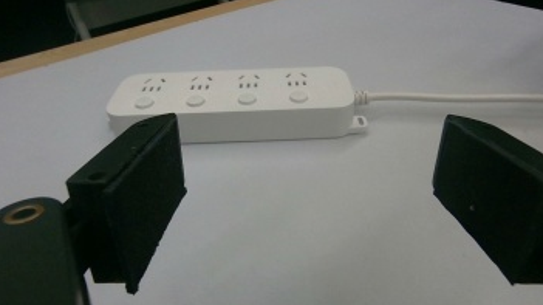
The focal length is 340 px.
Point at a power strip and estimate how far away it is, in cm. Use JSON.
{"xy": [266, 104], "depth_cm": 27.1}
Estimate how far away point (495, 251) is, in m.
0.08
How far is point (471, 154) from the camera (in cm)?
9.0
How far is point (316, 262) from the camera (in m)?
0.20
